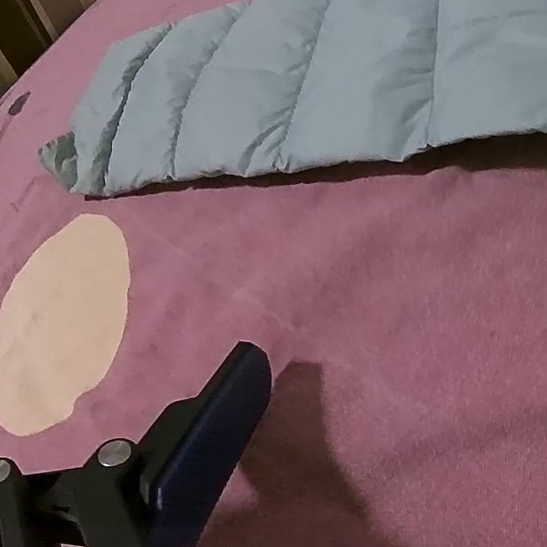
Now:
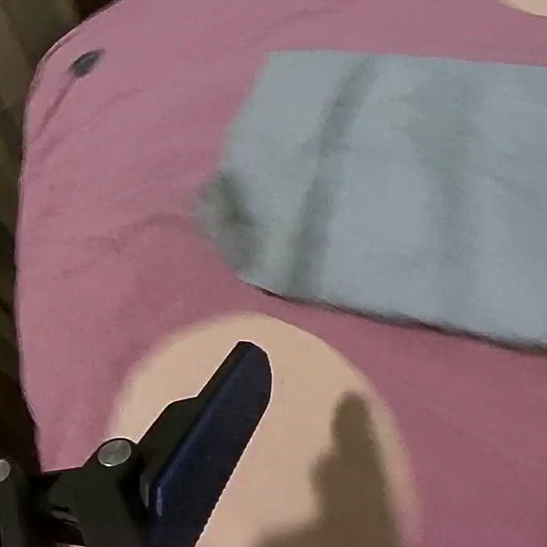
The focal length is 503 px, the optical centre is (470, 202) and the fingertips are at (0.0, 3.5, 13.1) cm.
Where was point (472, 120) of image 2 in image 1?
[214, 40]
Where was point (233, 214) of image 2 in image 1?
[68, 153]
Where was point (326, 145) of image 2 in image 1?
[123, 87]
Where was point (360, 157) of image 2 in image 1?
[139, 87]
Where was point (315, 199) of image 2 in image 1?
[113, 122]
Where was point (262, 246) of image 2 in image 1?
[78, 164]
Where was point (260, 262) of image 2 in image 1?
[78, 176]
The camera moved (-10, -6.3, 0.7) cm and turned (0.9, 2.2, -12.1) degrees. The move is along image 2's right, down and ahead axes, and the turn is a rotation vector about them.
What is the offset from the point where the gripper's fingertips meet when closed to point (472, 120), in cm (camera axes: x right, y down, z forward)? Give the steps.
In image 1: (214, 40)
Lens distortion: too large to triangulate
Depth ≈ 18.6 cm
Right of the camera = (x − centre x) × depth ÷ focal length = (472 − 470) × 18.6 ÷ 503 = 0.1 cm
Down from the camera = (y − centre y) × depth ÷ focal length = (120 − 202) × 18.6 ÷ 503 = -3.0 cm
Offset = (right, down, depth) − fingertips = (0.1, -3.0, 18.6) − (0.0, 3.5, 13.1) = (0.1, -6.5, 5.5) cm
Would the fingertips close on that exact spot? no
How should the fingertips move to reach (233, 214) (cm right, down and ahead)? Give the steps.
In image 1: (68, 153)
Lens distortion: too large to triangulate
Depth ≈ 16.1 cm
Right of the camera ≈ -8.2 cm
Down from the camera ≈ 0.4 cm
Offset = (right, down, depth) − fingertips = (-8.2, 0.4, 16.1) − (0.0, 3.5, 13.1) = (-8.2, -3.1, 3.0) cm
Would the fingertips close on that exact spot? no
